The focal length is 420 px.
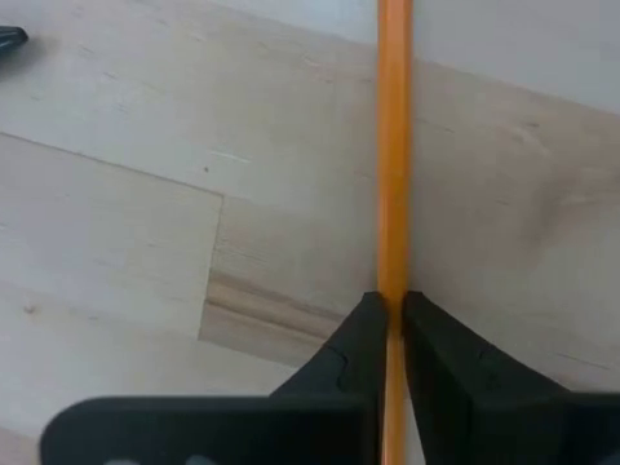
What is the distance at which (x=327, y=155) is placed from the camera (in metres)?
0.10

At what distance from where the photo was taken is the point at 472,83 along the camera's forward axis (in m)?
0.09

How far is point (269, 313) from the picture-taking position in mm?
115

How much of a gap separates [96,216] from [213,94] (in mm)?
47

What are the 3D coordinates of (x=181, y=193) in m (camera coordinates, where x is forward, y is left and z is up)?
(0.111, 0.033, 0.010)

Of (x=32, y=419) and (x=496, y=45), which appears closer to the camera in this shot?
(x=496, y=45)

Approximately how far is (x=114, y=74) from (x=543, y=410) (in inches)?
4.45

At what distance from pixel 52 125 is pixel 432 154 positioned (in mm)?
96

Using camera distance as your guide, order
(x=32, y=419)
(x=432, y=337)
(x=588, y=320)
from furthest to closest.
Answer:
(x=32, y=419), (x=588, y=320), (x=432, y=337)

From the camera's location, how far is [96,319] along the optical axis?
0.416 feet

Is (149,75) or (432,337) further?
(149,75)

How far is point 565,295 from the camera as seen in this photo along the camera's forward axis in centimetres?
9.7

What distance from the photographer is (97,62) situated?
10.7 cm

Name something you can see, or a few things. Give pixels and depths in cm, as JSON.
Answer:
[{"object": "held pencil", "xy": [393, 168], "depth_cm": 9.7}]

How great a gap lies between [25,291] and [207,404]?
4.65 inches

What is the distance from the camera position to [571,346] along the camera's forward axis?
0.10 meters

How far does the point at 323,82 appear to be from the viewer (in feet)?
0.32

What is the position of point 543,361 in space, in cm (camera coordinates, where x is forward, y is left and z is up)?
(10.3, -6.1, -3.4)
